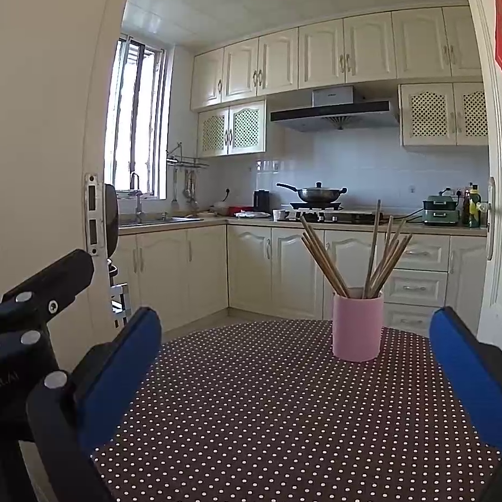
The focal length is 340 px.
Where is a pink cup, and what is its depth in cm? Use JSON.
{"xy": [357, 321], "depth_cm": 47.8}
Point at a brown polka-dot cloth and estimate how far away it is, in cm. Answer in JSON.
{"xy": [260, 449], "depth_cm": 28.0}
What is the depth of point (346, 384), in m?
0.416
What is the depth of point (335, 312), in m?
0.499
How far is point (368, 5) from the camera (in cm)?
193.8
